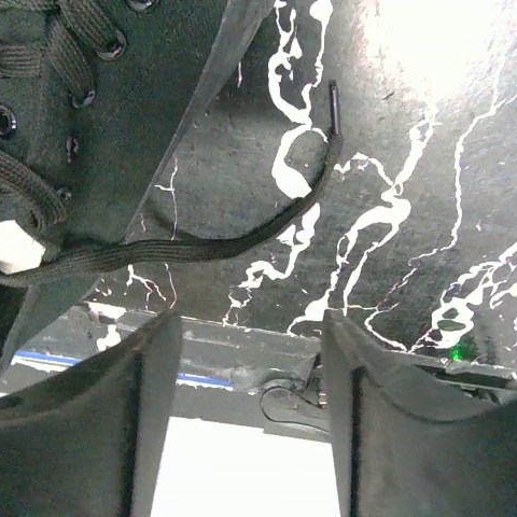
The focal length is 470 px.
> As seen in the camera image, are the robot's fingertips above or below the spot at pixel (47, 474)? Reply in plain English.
The robot's fingertips appear above the spot at pixel (47, 474) in the camera image.
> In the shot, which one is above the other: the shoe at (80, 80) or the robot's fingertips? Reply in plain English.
In the shot, the shoe at (80, 80) is above the robot's fingertips.
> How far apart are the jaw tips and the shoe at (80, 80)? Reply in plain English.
8.4 cm, roughly.
